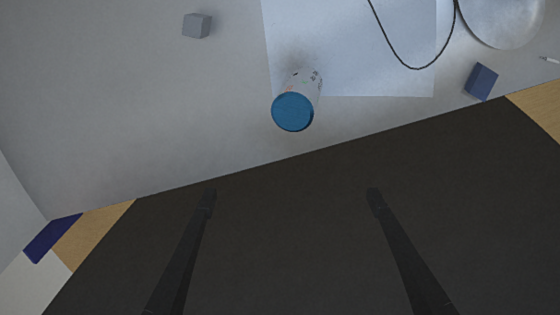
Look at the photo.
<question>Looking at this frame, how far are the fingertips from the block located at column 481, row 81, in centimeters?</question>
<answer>38.2</answer>
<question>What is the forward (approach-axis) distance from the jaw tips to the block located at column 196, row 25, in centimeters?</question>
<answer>31.3</answer>
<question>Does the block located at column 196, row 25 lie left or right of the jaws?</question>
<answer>left</answer>
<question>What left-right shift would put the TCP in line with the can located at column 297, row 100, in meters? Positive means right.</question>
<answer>0.015</answer>
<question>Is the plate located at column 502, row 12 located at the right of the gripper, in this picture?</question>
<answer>Yes.</answer>
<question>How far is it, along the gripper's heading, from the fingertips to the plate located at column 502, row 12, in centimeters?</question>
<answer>22.9</answer>
